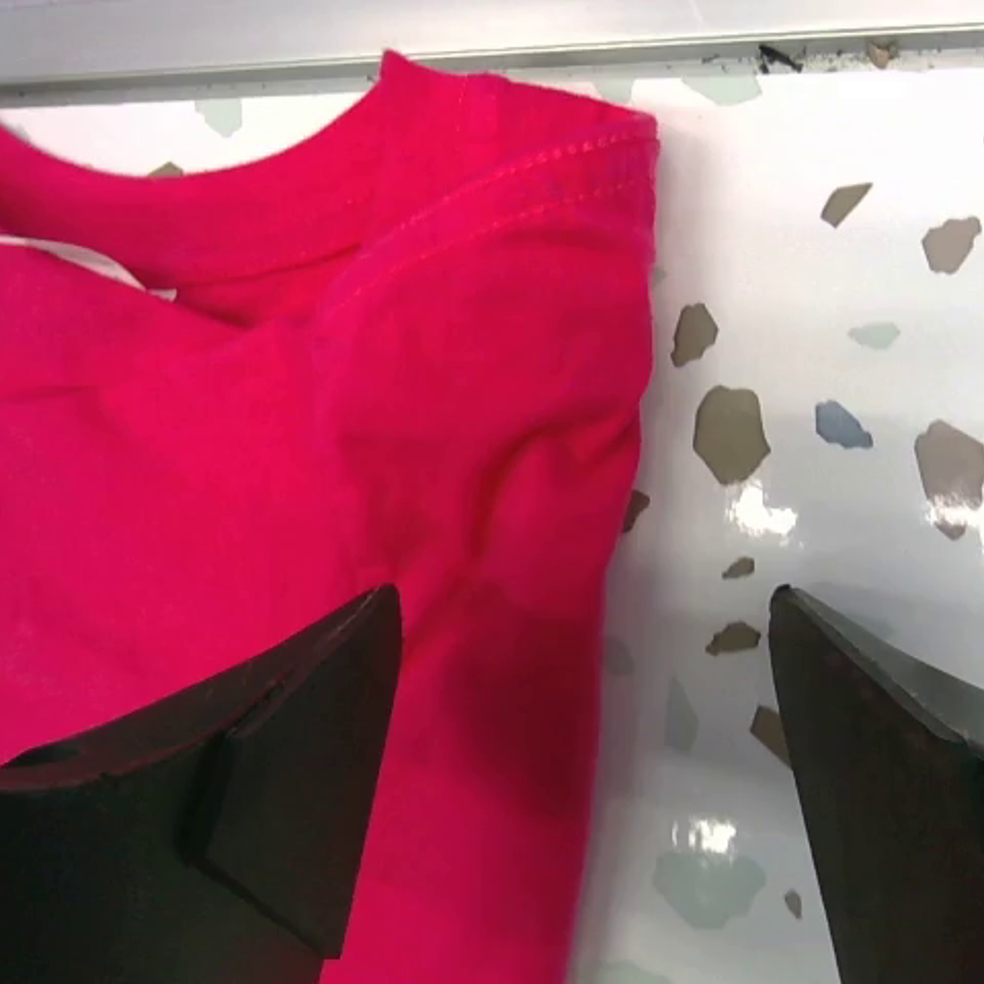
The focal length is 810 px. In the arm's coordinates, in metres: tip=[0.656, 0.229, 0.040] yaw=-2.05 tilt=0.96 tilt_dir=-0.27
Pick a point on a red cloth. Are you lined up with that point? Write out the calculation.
Red cloth: pixel (384, 388)
Spot straight below the gripper: (590, 600)
Gap right in the image ≈ -0.037 m
Gap up in the image ≈ 0.041 m
Image right, in the arm's axes = (cos(yaw), sin(yaw)) = (cos(-2.05), sin(-2.05)) = (-0.461, -0.887)
Image up, in the arm's axes = (-sin(yaw), cos(yaw)) = (0.887, -0.461)
Move = gap right × image right + gap up × image up = -0.037 × (-0.461, -0.887) + 0.041 × (0.887, -0.461) = (0.053, 0.014) m
Target = tip + move = (0.656, 0.229) + (0.053, 0.014) = (0.709, 0.243) m
Length of the move = √(0.053² + 0.014²) = 0.055 m
Lined up (within 0.02 m)? 0.055 ≥ 0.02, so no
